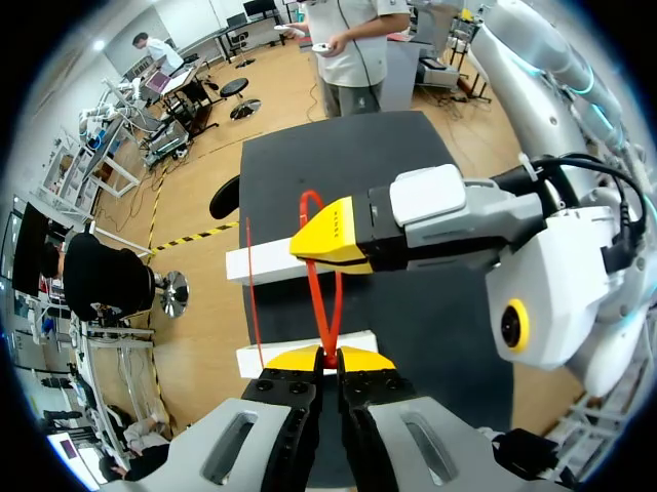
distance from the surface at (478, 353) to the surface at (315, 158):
28.5 inches
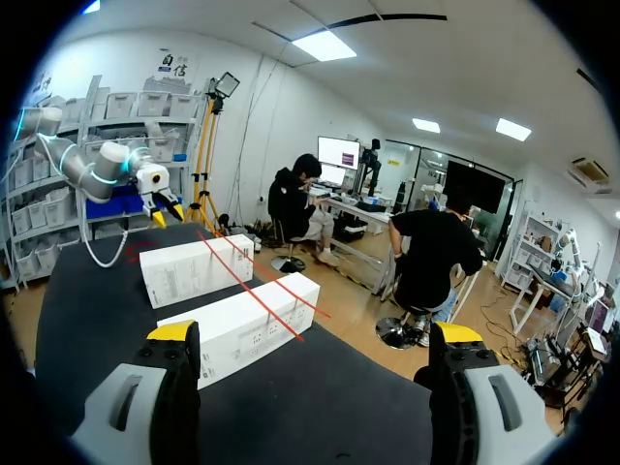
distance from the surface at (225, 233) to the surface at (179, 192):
30.2 inches
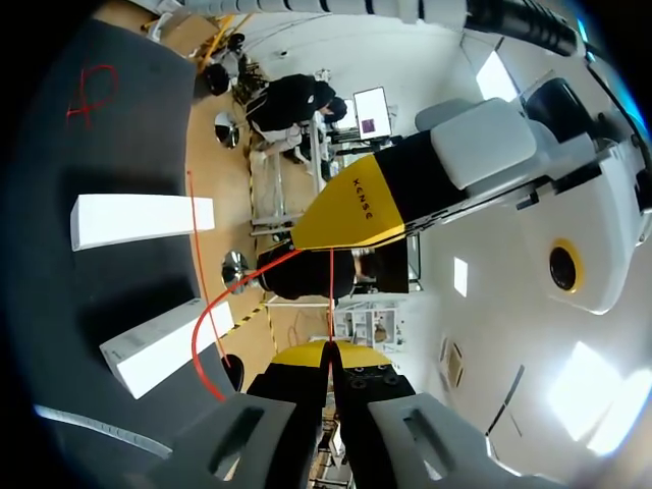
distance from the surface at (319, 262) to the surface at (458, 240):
115.1 inches
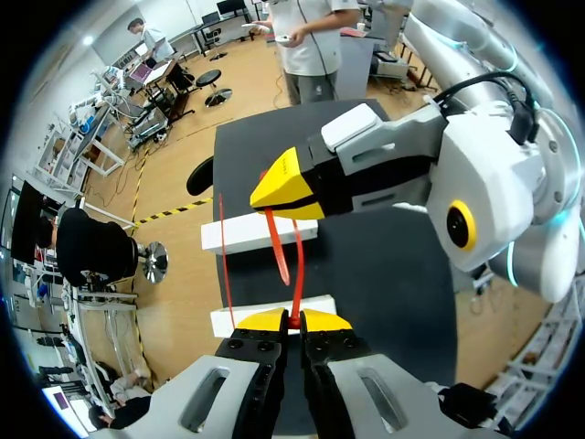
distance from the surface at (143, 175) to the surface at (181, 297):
59.0 inches
